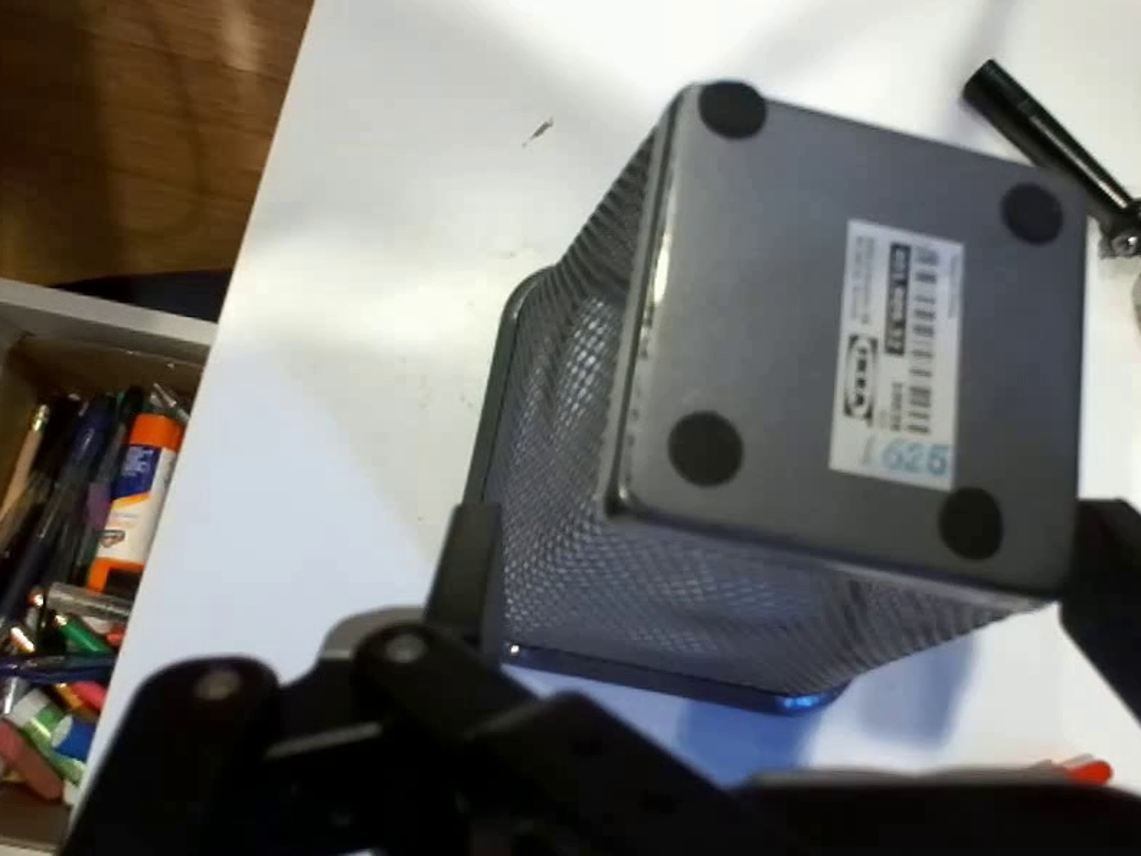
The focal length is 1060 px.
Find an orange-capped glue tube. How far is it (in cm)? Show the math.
Position in the image: (153, 447)
Edges: (112, 581), (160, 415)
Apparent span = sqrt((160 - 112)^2 + (581 - 415)^2) = 173 px
True span: about 9.1 cm
Depth = focal length * true span / apparent span = 1060 * 9.1 / 173 = 55.8 cm
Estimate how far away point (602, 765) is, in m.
0.089
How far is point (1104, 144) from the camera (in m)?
0.305
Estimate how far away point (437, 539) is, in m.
0.251
